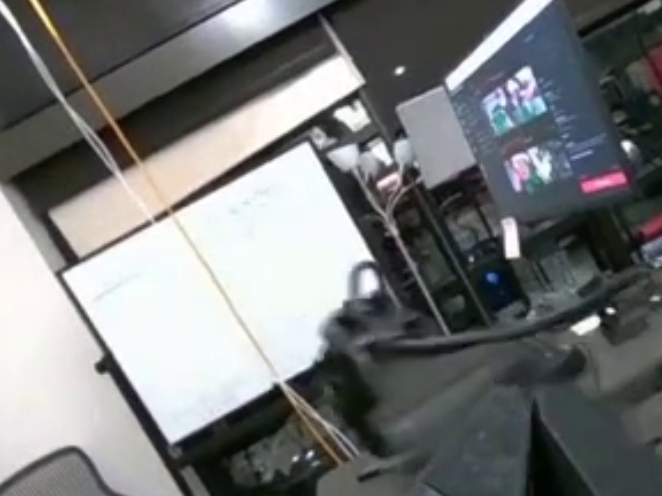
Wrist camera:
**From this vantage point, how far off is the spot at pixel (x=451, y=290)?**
3.54 m

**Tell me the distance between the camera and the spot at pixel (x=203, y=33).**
3.77 m

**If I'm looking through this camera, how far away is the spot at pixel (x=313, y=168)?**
3.46 m

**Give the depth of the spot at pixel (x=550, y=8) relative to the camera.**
0.98 m

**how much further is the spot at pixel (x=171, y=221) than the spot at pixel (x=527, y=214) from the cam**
2.16 m

